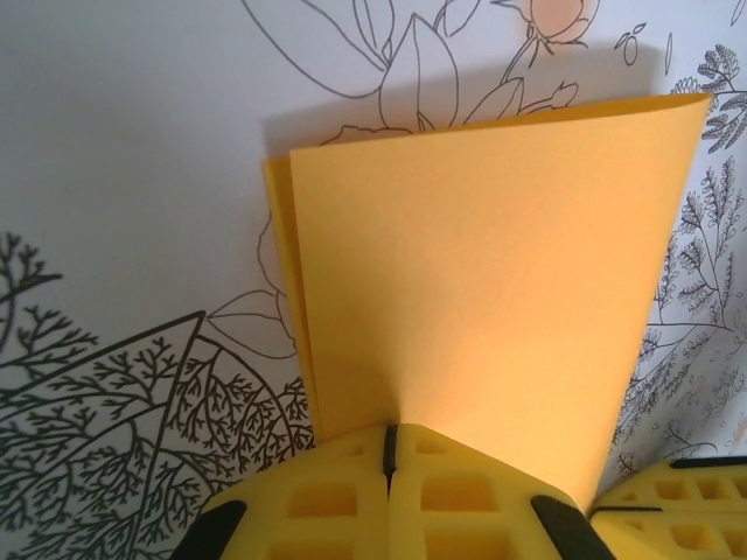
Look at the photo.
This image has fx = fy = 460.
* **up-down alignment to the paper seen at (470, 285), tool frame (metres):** 0.03 up
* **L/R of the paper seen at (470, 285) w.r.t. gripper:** right
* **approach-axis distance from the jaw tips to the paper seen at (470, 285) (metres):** 0.01
